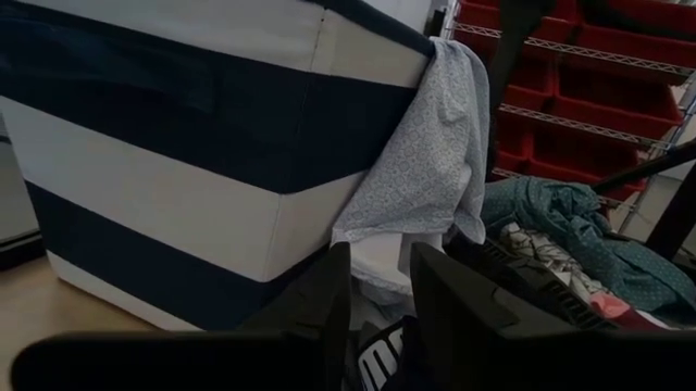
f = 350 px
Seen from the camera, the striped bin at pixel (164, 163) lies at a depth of 20.4 cm.
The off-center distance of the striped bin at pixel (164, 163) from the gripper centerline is 11.9 cm to the left.
